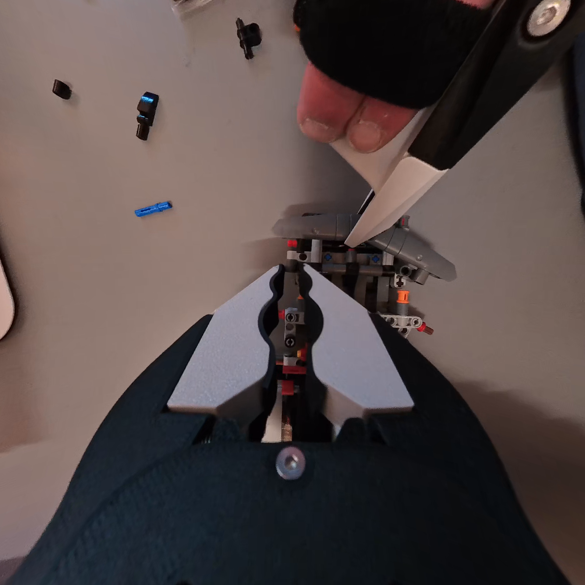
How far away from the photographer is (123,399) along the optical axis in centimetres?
6.5

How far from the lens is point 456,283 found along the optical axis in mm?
186

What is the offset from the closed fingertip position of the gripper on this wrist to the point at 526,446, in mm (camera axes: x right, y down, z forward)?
(184, 136, 41)

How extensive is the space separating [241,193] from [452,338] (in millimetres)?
193

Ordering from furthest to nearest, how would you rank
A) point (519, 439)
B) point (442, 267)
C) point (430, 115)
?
point (519, 439)
point (442, 267)
point (430, 115)

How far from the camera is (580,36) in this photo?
6.42 inches

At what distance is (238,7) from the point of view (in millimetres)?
171

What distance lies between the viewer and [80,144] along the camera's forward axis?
173 mm

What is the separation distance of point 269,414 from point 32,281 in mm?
196

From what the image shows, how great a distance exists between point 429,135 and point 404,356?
0.231 feet

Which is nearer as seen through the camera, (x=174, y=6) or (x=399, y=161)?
(x=399, y=161)

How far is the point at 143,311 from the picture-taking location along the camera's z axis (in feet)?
0.592

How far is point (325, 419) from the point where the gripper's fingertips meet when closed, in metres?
0.102

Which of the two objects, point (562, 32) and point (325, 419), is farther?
point (325, 419)

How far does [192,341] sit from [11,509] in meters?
0.251

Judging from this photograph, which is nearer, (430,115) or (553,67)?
(430,115)

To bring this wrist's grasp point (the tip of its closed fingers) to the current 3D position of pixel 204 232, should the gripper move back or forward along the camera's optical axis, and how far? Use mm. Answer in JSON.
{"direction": "forward", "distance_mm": 27}

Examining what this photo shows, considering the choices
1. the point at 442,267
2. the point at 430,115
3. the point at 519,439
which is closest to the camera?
the point at 430,115

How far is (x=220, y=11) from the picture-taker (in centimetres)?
17.0

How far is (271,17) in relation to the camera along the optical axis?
17.2 cm

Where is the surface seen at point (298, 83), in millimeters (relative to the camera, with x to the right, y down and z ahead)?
(4, -149, 175)

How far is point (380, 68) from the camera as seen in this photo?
0.215 feet

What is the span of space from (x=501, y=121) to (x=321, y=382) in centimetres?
23.7

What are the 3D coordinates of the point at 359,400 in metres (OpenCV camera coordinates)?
(0.017, 0.028, 0.064)

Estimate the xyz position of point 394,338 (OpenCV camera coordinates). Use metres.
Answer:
(0.035, 0.016, 0.084)

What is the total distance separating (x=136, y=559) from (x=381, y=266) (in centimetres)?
15.2

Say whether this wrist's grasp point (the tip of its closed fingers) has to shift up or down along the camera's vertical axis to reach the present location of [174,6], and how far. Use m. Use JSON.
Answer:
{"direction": "up", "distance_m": 0.178}
